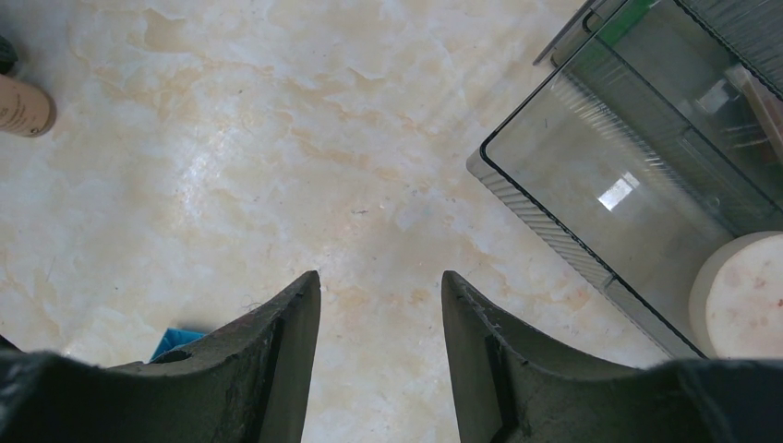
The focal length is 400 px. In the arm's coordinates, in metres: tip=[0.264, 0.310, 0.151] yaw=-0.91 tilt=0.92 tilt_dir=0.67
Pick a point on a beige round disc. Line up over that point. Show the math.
Beige round disc: pixel (743, 295)
Where the gripper would land: (385, 263)
Offset right in the image ≈ 0.193 m
Offset up in the image ≈ -0.012 m
Image right, in the arm's axes = (cos(yaw), sin(yaw)) = (cos(-0.91), sin(-0.91)) = (0.614, -0.790)
Image up, in the arm's axes = (-sin(yaw), cos(yaw)) = (0.790, 0.614)
Move = offset right * image right + offset up * image up = 0.193 * (0.614, -0.790) + (-0.012) * (0.790, 0.614) = (0.109, -0.160) m
Goal = tip + move = (0.264, 0.310) + (0.109, -0.160) = (0.373, 0.150) m
Distance to move = sqrt(0.109^2 + (-0.160)^2) = 0.194 m
Lined up already (within 0.02 m)? 0.194 >= 0.02, so no
